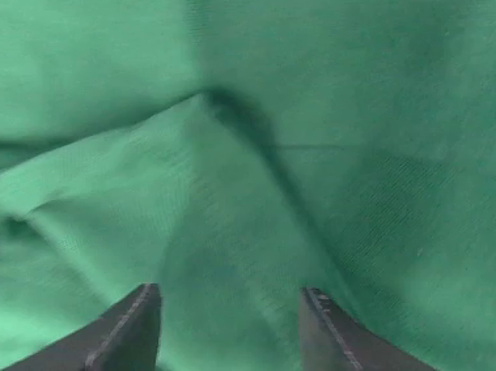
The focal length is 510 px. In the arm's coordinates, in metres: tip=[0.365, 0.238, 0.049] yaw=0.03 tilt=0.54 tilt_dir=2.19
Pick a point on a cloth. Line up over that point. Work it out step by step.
Cloth: pixel (393, 116)
Where the gripper would land: (234, 285)
Error right in the image: about 0.039 m
Error up in the image: about 0.052 m
Image right, in the arm's axes = (cos(yaw), sin(yaw)) = (cos(0.03), sin(0.03)) = (1.000, 0.030)
Image up, in the arm's axes = (-sin(yaw), cos(yaw)) = (-0.030, 1.000)
Move = error right * image right + error up * image up = 0.039 * (1.000, 0.030) + 0.052 * (-0.030, 1.000) = (0.037, 0.053) m
Target = tip + move = (0.365, 0.238) + (0.037, 0.053) = (0.402, 0.291) m
Length of the move = sqrt(0.037^2 + 0.053^2) = 0.065 m
Lined up to begin with (within 0.02 m)? 0.065 >= 0.02, so no
